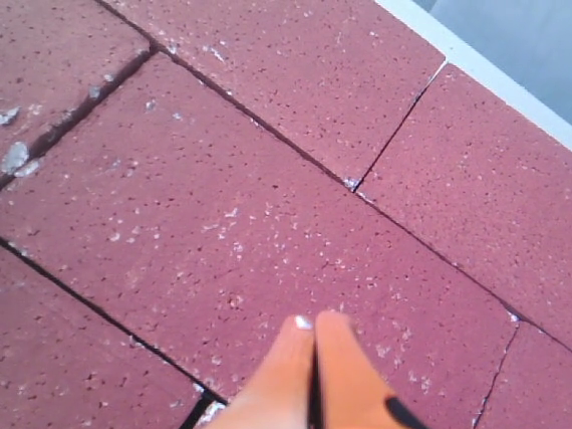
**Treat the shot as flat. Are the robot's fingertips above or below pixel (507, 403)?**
In the shot, the robot's fingertips are above pixel (507, 403).

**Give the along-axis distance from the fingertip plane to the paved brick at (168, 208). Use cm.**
11.5 centimeters from the fingertips.

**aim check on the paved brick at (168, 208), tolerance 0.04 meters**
no

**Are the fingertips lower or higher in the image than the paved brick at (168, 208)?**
In the image, the fingertips appear lower than the paved brick at (168, 208).

